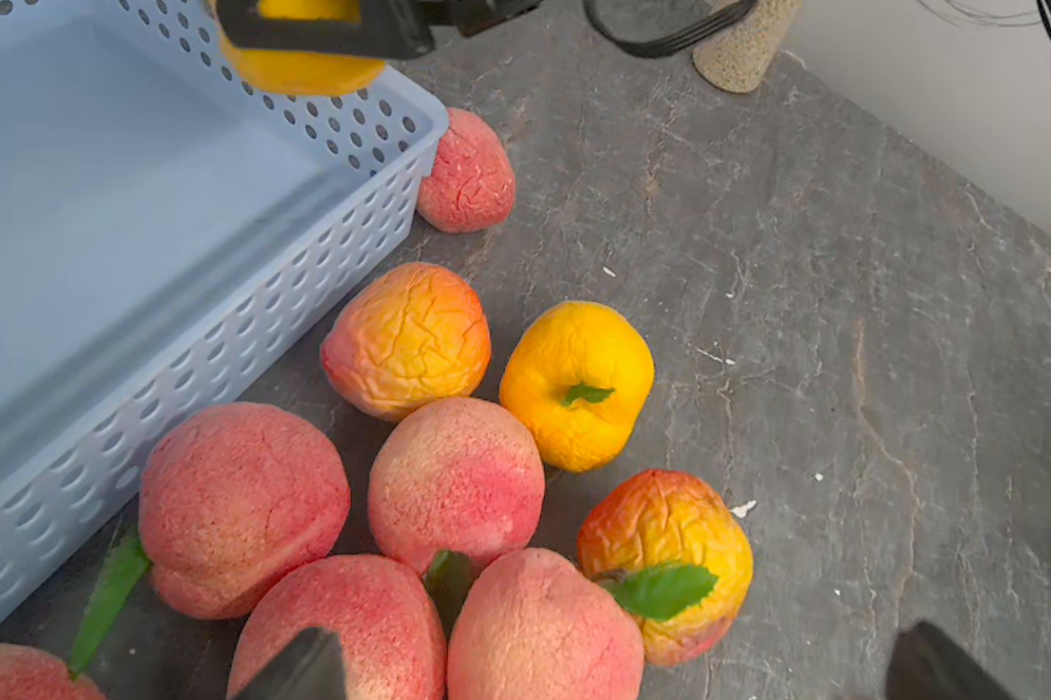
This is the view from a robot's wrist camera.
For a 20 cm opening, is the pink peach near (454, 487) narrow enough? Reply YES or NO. YES.
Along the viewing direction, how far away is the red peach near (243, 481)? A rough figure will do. 9 in.
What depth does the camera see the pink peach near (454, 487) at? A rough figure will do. 10 in.
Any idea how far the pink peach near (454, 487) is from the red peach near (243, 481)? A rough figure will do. 3 in.
